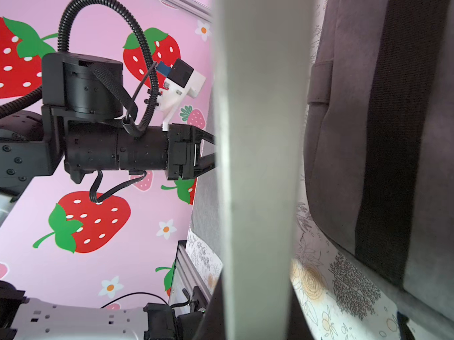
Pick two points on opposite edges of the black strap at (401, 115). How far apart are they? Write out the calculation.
Actual span ≈ 3.3 cm
Endpoints: (368, 110), (424, 120)
Span in pixels = √((424 - 368)² + (120 - 110)²) = 57 px
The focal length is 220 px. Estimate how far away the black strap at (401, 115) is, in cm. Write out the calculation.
Depth = focal length · actual span / span in pixels = 220 · 3.3 / 57 = 12.7 cm
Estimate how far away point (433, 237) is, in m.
0.116
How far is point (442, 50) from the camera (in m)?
0.121
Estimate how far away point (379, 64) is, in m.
0.151
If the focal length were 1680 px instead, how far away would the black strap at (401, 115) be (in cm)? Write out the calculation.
Depth = focal length · actual span / span in pixels = 1680 · 3.3 / 57 = 97.3 cm
